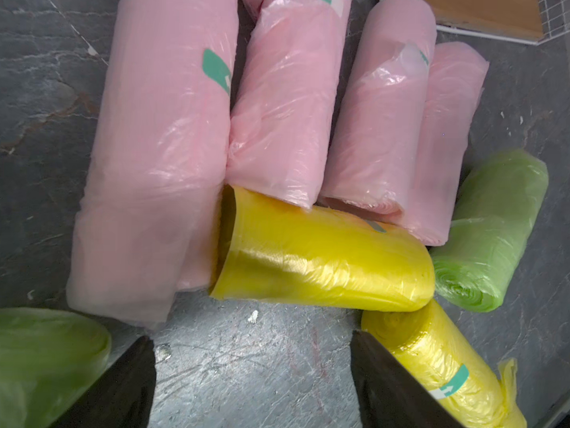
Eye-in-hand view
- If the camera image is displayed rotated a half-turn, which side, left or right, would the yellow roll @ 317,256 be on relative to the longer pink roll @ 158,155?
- left
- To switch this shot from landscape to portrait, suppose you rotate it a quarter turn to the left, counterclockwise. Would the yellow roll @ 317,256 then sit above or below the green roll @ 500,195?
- below
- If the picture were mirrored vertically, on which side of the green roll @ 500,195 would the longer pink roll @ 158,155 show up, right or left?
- left
